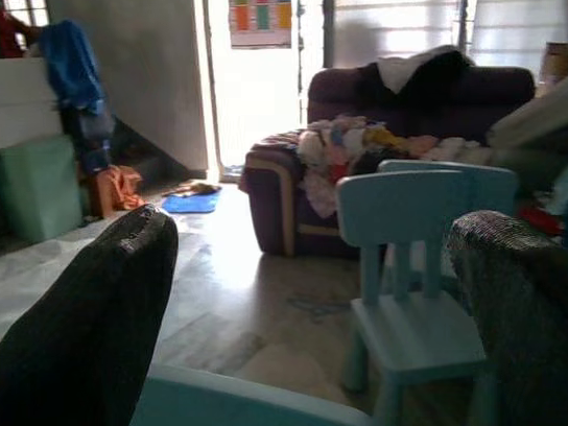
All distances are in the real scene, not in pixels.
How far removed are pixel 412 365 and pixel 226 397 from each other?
2.165 ft

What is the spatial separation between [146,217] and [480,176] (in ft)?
3.95

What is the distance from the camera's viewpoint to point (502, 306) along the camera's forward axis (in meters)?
0.08

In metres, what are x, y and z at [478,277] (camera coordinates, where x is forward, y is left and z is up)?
(0.090, -0.041, -0.013)

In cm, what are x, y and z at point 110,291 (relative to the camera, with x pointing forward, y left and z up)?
(6.7, 2.8, -1.2)

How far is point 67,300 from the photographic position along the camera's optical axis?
6.4 centimetres

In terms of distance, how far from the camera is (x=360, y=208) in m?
1.10

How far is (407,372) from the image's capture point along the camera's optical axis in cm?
96.6

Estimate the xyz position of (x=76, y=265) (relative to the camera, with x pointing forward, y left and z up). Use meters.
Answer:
(0.073, 0.036, -0.009)

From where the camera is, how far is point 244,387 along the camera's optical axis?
444 mm

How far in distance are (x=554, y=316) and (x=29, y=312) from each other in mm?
85

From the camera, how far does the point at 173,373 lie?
1.518 ft

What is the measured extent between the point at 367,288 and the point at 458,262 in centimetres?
111.6

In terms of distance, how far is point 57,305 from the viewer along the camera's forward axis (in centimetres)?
6.4

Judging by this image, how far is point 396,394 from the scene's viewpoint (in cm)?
98.6

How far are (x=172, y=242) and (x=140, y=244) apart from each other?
1.9 centimetres

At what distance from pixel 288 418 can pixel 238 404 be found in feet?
0.17

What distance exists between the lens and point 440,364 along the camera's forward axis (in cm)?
97.7
